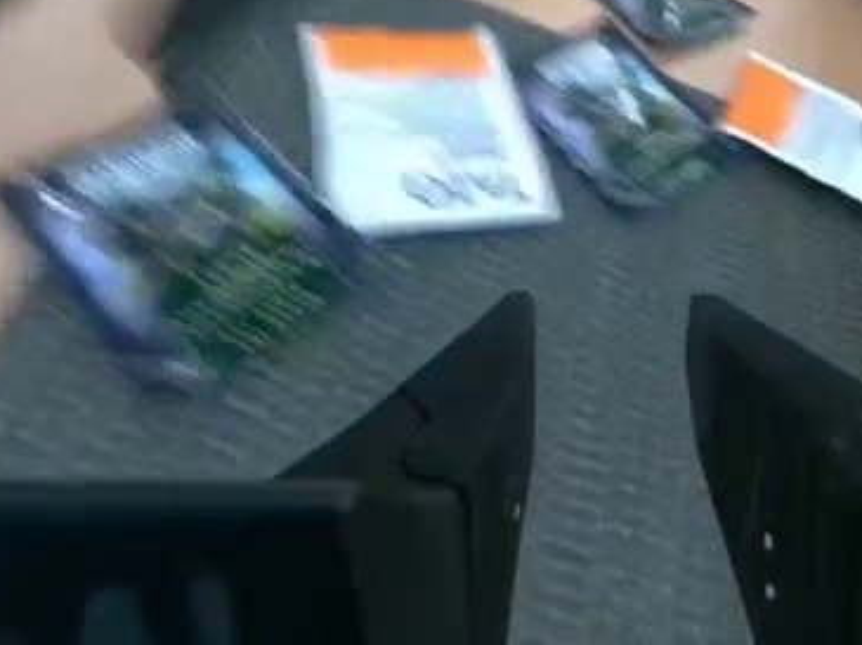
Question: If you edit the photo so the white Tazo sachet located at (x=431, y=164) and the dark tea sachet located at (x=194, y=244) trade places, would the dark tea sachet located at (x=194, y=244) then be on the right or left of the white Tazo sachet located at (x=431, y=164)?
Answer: right

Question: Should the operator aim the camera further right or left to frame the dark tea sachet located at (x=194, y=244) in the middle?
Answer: left

